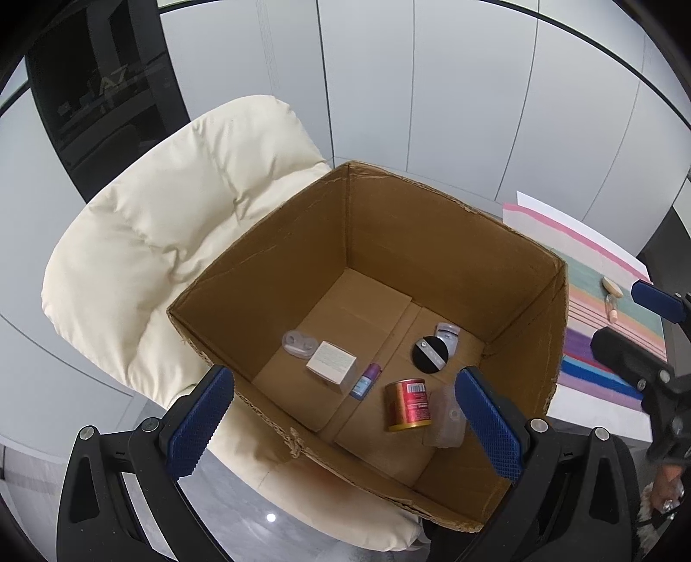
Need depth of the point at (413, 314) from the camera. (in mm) 422
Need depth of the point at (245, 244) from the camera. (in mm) 240
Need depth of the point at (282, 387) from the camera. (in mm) 363
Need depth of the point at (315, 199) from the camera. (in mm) 296
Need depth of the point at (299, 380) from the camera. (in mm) 369
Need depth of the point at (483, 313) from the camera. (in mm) 351
